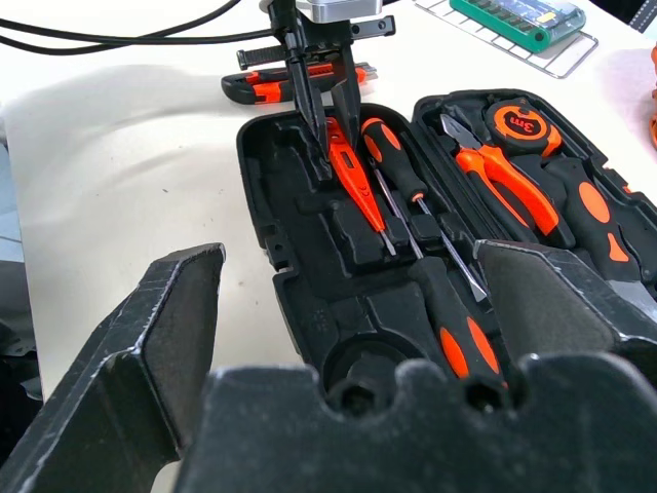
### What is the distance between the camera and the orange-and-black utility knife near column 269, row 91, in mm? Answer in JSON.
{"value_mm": 340}

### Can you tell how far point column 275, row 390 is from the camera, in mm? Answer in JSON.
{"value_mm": 48}

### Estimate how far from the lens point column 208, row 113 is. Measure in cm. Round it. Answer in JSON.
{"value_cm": 34}

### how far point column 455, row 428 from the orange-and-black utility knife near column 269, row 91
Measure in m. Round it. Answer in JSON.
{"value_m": 0.34}

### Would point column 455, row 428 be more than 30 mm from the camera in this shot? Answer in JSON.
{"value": true}

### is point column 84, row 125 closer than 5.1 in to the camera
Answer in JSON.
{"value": false}

